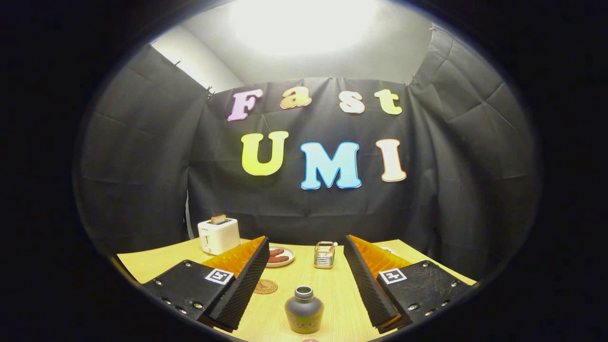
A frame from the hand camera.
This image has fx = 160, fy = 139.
Work out how far the light wooden table at (332, 289) is from the camera's viewpoint. Use inches. Around 12.8 inches.
Work out how far point (382, 92) is from the camera's viewpoint. Use inches. Around 34.6 inches.
Work out how far point (185, 223) is from the camera's viewpoint. Use inches. Around 35.9 inches.
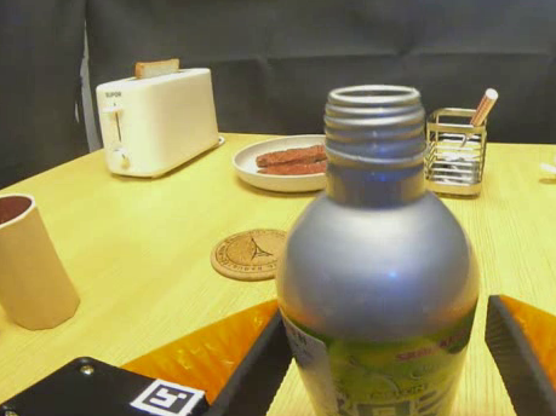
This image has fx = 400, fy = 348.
Work out how far the grey metal bottle at (378, 290) is from the camera's viewpoint. Use inches. Around 3.7 inches.
Work out how far the round cork coaster at (248, 254) is from the camera's viewpoint. Use inches. Around 14.4 inches.
Work out how far the white toaster at (156, 119) is from the camera's viewpoint. Use inches. Around 23.5 inches.
